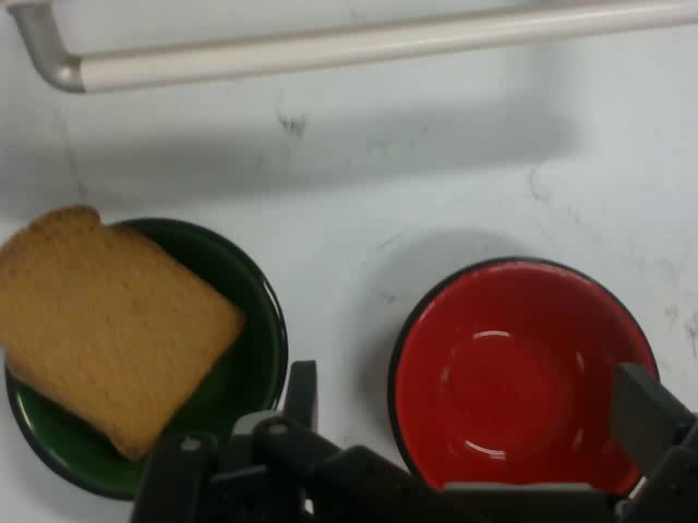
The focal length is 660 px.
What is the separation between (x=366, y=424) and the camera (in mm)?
431

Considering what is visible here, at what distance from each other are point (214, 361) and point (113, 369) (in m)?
0.057

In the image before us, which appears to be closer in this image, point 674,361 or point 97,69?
point 97,69

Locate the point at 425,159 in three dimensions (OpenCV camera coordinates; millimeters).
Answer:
(53, -71, 461)

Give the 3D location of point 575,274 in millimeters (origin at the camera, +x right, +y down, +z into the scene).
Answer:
(131, 8, 385)

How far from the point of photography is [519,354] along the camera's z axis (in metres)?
0.434

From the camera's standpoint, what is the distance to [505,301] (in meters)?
0.412

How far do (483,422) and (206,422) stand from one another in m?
0.177

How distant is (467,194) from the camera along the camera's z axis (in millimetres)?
458

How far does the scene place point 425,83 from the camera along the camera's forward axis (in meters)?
0.469

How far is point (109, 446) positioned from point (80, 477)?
24mm

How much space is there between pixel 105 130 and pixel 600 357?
355 millimetres

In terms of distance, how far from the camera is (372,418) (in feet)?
1.415

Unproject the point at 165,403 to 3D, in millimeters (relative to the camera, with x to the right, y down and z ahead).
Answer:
(-108, 84, 390)

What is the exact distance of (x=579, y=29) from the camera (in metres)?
0.353

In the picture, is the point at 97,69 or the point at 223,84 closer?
the point at 97,69

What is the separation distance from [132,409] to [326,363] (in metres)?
0.123

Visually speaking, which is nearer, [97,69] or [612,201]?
[97,69]

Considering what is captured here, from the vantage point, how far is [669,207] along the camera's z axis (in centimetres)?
46.5

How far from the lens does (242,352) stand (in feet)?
1.373

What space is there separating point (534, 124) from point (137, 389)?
0.317m
